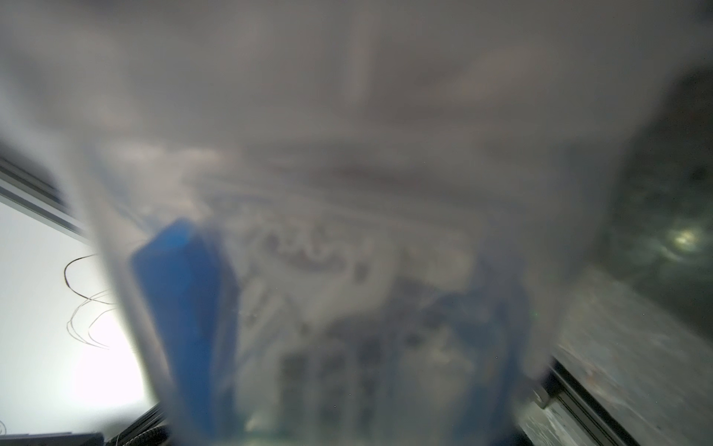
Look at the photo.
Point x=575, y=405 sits 15.1cm from the camera.
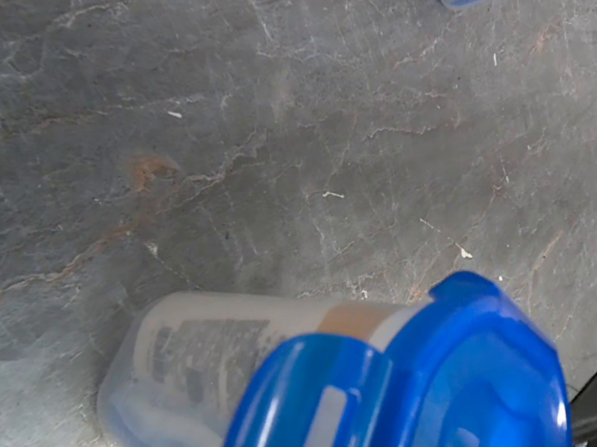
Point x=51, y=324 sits 18.1cm from the camera.
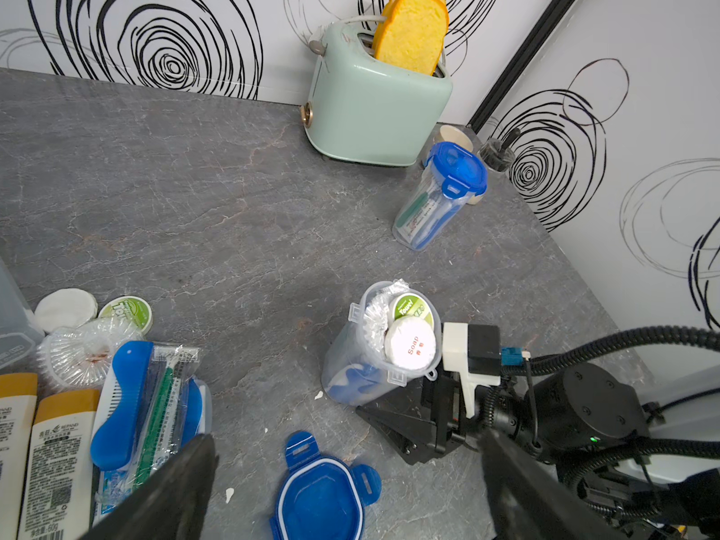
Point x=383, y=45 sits 45.4cm from the camera.
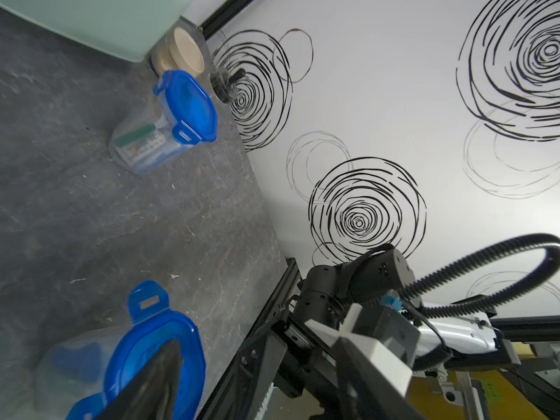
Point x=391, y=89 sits 62.2cm from the camera.
